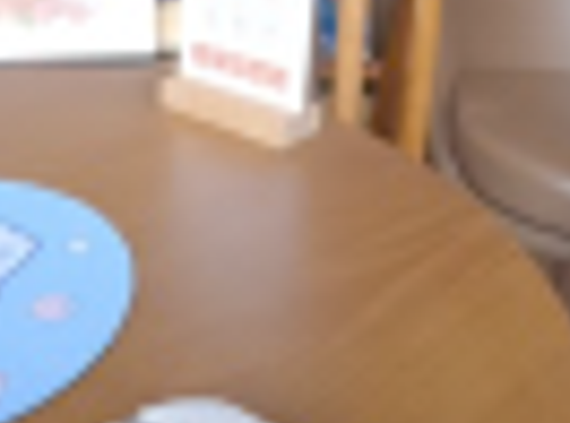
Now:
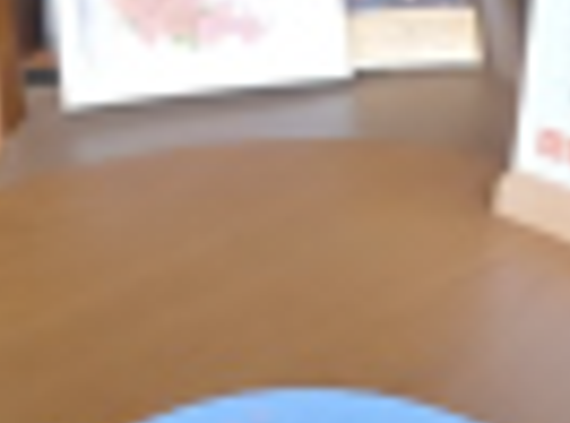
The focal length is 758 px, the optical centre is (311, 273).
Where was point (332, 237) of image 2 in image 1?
[40, 115]
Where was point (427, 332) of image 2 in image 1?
[70, 159]
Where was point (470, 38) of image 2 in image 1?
hidden
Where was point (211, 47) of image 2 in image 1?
[44, 25]
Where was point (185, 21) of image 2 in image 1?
[26, 3]
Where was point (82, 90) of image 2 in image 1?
out of view
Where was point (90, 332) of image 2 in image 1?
out of view
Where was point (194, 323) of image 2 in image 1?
out of view
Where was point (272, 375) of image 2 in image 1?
out of view
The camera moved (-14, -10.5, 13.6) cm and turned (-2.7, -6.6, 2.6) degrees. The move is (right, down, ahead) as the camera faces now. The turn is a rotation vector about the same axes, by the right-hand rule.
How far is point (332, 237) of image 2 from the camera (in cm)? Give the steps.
Match in image 1: (40, 115)
Lens distortion: too large to triangulate
Depth by eye ≈ 35.3 cm
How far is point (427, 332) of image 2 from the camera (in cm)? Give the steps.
Match in image 1: (70, 159)
Lens distortion: too large to triangulate
Depth by eye ≈ 29.7 cm
